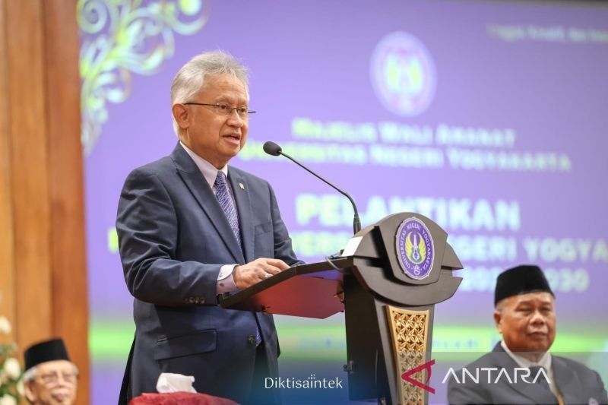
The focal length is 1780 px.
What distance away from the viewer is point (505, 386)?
4.31 m

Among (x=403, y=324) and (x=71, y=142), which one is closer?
(x=403, y=324)

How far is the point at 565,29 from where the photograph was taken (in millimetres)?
11031

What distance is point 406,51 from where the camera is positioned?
34.1 ft

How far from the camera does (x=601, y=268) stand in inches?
416

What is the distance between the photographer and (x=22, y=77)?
7777 mm

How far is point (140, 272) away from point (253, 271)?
514mm

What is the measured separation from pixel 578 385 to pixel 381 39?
610 cm

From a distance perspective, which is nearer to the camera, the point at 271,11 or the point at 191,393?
the point at 191,393

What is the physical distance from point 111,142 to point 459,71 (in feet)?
8.19

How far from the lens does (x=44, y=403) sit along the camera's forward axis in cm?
476

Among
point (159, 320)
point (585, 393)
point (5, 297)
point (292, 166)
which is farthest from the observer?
point (292, 166)

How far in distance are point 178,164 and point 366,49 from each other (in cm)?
406

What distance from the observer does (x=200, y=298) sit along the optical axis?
18.1ft

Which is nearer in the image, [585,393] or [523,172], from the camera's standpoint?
[585,393]

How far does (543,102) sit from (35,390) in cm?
653

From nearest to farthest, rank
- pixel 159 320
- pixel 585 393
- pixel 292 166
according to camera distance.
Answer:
pixel 585 393, pixel 159 320, pixel 292 166

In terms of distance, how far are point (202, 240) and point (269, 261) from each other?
74 centimetres

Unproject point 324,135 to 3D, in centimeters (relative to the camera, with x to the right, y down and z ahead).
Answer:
(11, -37, 973)

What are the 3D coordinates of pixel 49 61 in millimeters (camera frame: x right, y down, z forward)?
(-1153, -638, 8078)

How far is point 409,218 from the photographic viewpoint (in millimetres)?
4953

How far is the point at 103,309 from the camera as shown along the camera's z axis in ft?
28.6

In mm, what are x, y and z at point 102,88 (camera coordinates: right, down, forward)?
(-1028, -581, 9070)
